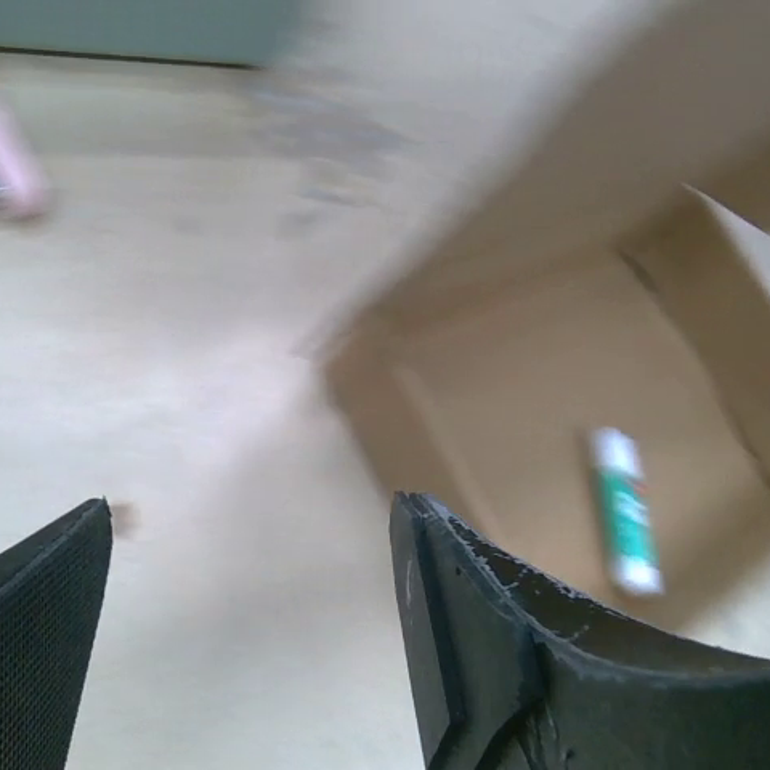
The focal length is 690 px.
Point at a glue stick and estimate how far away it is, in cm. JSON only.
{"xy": [634, 568], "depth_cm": 35.0}
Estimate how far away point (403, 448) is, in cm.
30.4
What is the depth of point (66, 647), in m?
0.117
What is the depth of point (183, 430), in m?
0.309
